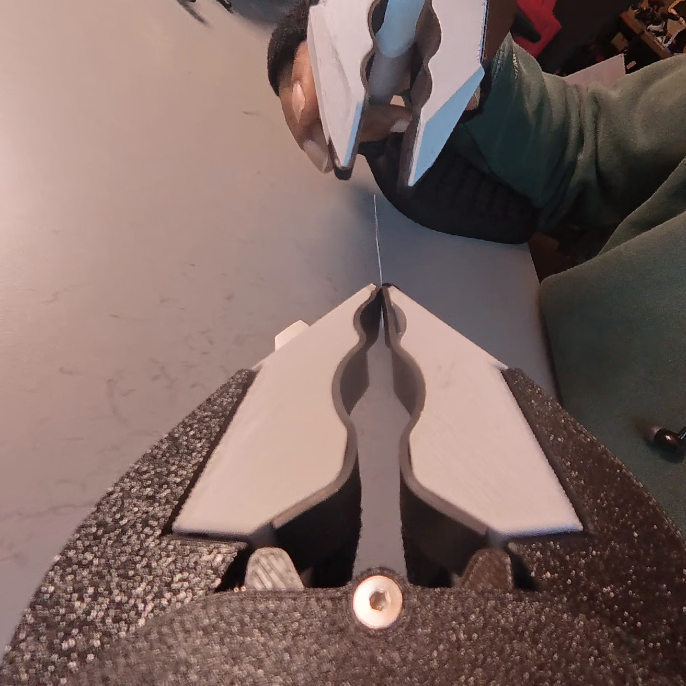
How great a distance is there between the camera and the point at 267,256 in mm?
239

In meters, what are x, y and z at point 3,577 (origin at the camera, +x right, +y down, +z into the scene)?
(-0.095, 0.067, 0.135)

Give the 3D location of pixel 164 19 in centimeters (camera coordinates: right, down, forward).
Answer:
(-11.8, -22.4, 30.4)

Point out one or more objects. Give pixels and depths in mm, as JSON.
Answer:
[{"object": "sticker", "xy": [376, 236], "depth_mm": 291}]

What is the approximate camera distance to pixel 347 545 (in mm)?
177

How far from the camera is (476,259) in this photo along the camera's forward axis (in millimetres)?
335

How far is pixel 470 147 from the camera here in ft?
1.125

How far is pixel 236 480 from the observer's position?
0.245 feet

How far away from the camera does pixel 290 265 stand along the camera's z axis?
0.797ft

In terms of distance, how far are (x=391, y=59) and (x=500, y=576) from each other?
0.228 metres

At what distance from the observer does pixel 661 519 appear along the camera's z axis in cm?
6.1

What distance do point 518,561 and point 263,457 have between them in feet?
0.149

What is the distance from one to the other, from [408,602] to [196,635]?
25 millimetres

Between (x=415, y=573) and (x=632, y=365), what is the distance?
18.8 centimetres

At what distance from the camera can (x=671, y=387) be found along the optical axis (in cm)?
22.7
